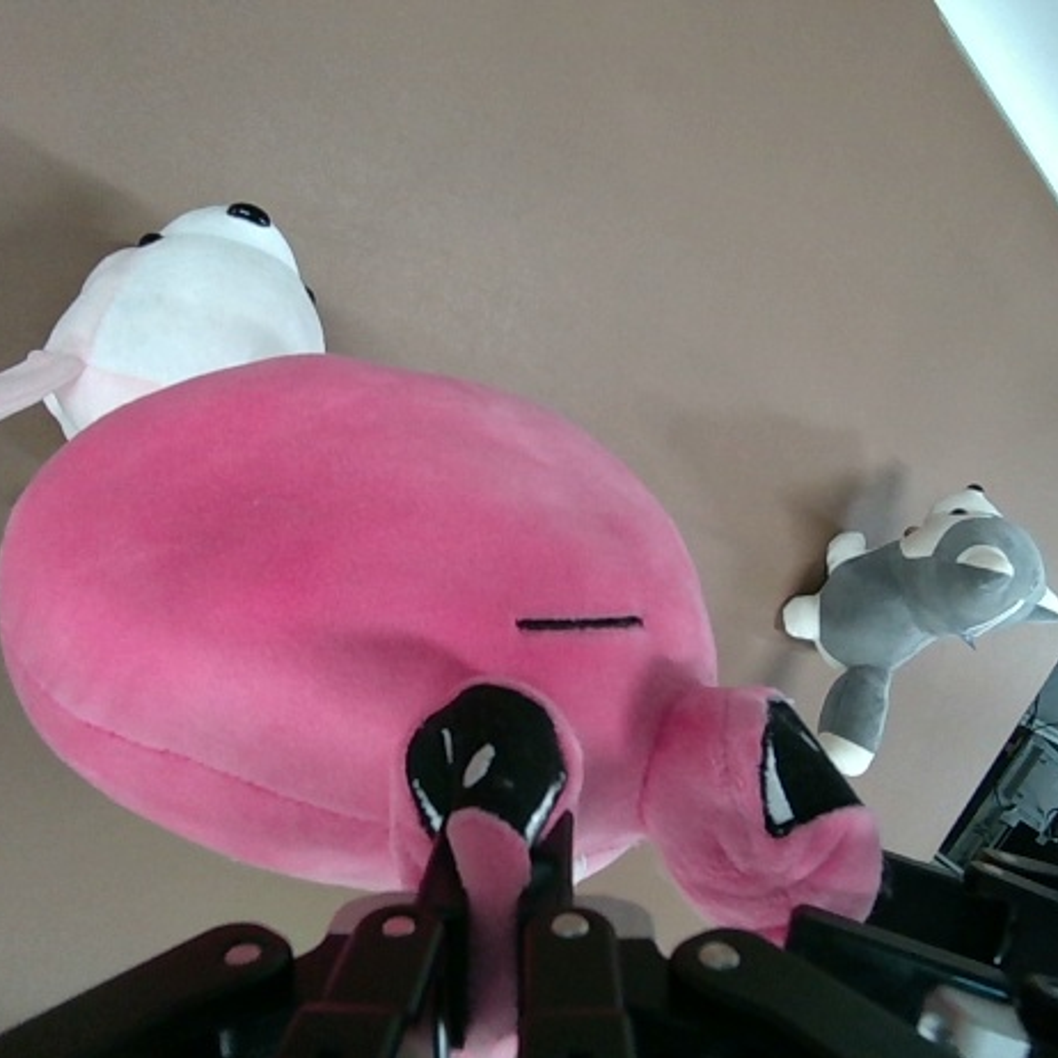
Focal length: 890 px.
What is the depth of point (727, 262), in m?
0.627
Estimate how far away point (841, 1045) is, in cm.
9.3
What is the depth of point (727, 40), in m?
0.562
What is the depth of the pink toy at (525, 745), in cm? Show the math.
Actual size ≈ 17.3 cm
Opposite edges: (93, 427), (781, 934)
Apparent size = sqrt((781 - 93)^2 + (934 - 427)^2) = 855 px
Distance = focal length * actual size / apparent size = 890 * 17.3 / 855 = 18.0 cm
